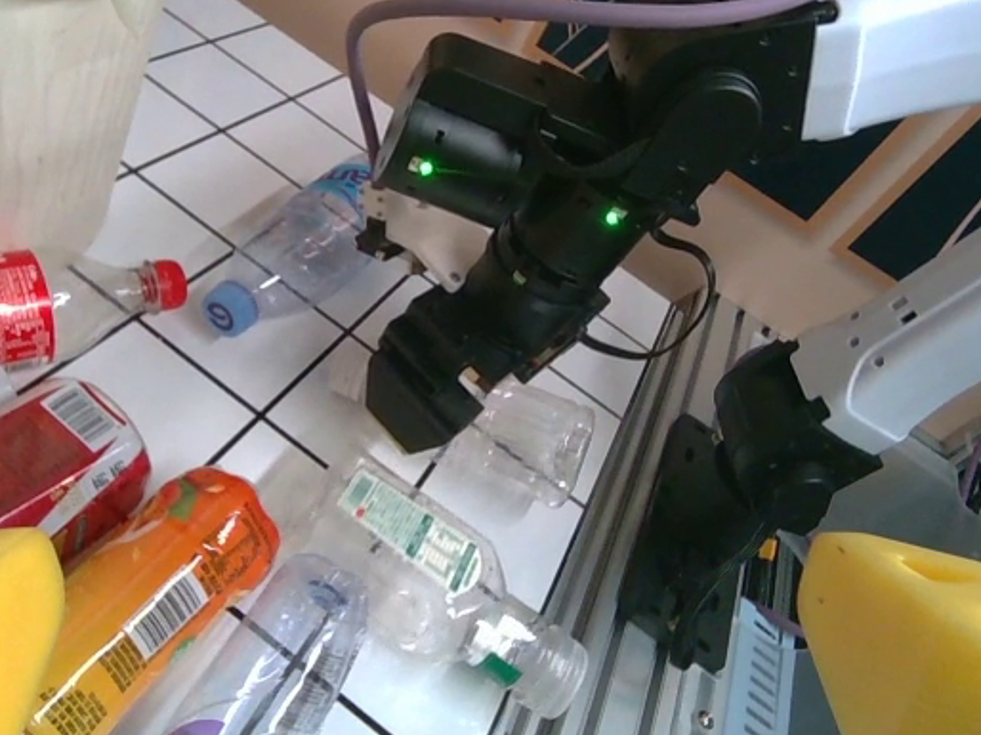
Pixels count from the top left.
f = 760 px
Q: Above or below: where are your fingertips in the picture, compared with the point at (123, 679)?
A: above
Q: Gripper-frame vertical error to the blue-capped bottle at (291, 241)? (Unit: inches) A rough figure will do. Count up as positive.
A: -4
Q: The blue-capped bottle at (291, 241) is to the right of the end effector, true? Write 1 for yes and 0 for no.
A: 0
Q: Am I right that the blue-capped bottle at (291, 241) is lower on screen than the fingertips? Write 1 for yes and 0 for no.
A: 0
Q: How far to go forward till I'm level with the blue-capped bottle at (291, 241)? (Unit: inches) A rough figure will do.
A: 15
